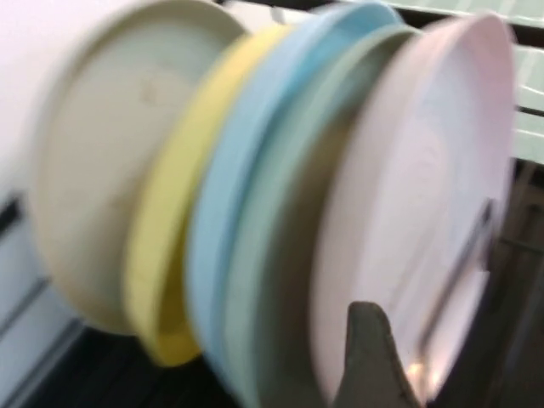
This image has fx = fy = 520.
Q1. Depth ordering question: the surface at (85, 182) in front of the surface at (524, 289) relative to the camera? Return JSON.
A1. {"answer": true}

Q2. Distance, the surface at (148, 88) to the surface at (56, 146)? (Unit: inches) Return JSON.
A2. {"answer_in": 2.3}

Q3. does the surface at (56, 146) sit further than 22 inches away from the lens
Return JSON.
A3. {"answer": false}

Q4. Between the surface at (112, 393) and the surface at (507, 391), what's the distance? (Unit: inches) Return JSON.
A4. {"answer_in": 9.6}

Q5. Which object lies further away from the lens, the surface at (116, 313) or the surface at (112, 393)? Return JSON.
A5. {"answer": "surface at (112, 393)"}

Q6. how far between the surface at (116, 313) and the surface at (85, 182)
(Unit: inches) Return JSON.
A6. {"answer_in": 2.8}

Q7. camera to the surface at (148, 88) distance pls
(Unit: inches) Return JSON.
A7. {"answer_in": 10.7}

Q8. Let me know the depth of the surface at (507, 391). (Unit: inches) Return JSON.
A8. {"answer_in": 11.3}

